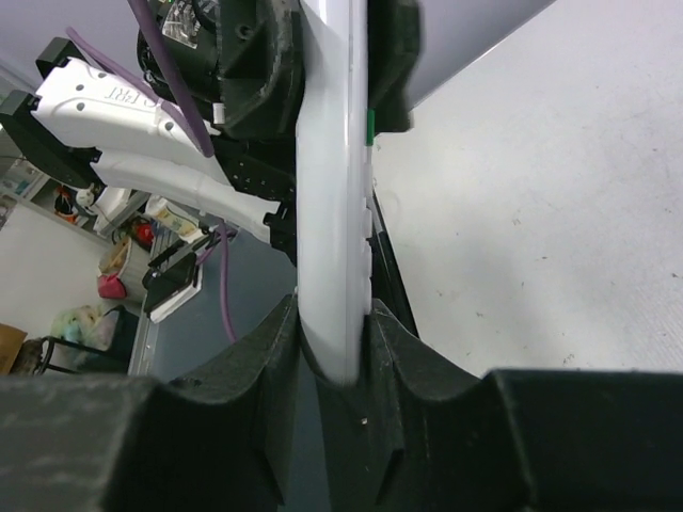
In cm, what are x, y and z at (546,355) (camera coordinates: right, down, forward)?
(17.3, 8.4, 34.7)

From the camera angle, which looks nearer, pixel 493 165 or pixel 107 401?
pixel 107 401

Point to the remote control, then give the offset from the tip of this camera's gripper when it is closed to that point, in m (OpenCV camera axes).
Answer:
[333, 213], offset (0.001, -0.029, -0.041)

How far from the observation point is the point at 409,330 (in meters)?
0.45

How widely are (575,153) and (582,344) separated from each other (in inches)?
7.91

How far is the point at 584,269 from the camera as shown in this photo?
0.36 metres

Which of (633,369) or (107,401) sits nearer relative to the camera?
(107,401)

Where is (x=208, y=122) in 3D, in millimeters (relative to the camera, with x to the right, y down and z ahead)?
(-95, -97, 306)

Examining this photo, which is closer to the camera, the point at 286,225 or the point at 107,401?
the point at 107,401

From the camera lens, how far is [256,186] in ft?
1.12

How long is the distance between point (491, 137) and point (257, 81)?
16.32 inches

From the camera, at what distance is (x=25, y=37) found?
66.7 cm

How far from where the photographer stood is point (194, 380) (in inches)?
2.96

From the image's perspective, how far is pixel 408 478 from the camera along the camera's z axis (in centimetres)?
6.7

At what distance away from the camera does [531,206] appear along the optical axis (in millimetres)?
426

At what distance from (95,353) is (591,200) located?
2.37 meters

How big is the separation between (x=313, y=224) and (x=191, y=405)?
0.236 ft

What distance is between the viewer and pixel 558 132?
44.8 cm
